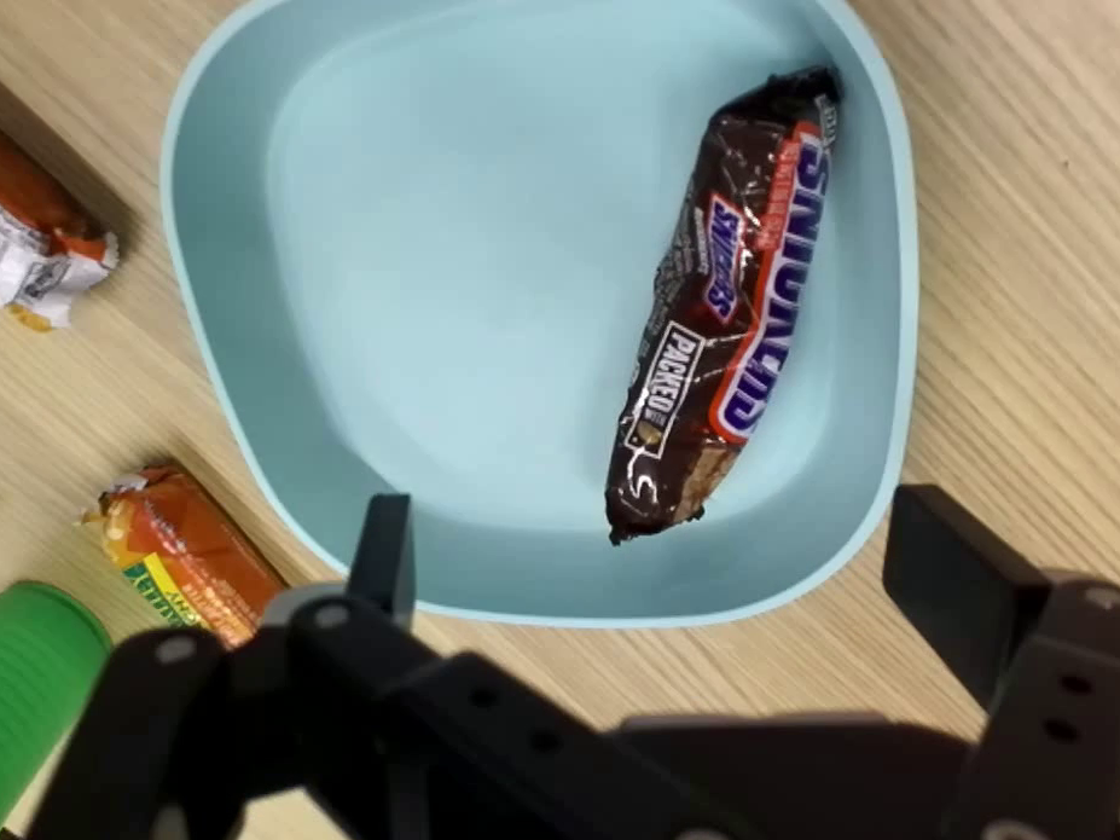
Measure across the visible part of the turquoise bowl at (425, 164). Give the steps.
True size ~ 18.6 cm
Edges: (190, 313), (916, 313)
Size in pixels = 916 - 190 = 726 px
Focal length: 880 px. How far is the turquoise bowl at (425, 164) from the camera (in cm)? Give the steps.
Depth = focal length * true size / size in pixels = 880 * 18.6 / 726 = 22.5 cm
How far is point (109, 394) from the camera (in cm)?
31.5
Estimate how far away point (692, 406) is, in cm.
22.2
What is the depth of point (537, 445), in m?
0.272
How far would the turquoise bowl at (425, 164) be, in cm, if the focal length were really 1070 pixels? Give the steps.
Depth = focal length * true size / size in pixels = 1070 * 18.6 / 726 = 27.4 cm
